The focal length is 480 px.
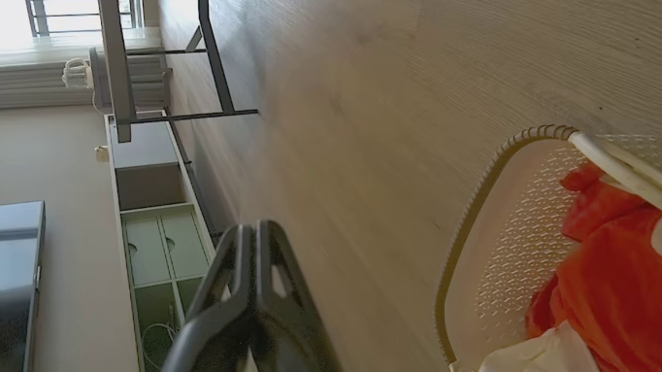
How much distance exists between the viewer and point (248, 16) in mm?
1518

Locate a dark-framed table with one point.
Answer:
(108, 4)

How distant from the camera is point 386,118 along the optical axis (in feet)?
2.897

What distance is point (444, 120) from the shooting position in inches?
29.34

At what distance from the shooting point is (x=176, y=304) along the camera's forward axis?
67.28 inches

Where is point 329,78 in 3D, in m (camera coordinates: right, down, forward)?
(-0.003, -0.239, 1.064)

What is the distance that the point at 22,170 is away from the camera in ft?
8.324

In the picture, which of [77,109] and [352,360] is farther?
[77,109]

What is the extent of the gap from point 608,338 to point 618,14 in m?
0.299

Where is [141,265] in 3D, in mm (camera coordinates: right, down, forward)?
(-712, 304, 1744)

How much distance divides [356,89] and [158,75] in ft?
9.123

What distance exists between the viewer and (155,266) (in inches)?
68.56

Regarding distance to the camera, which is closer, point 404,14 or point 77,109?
point 404,14

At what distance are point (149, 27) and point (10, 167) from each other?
1430 mm

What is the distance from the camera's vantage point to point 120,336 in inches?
71.42

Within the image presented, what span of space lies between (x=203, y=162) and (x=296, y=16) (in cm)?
153.3

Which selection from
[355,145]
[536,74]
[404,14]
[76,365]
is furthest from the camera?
[76,365]

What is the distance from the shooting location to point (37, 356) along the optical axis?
5.469 feet
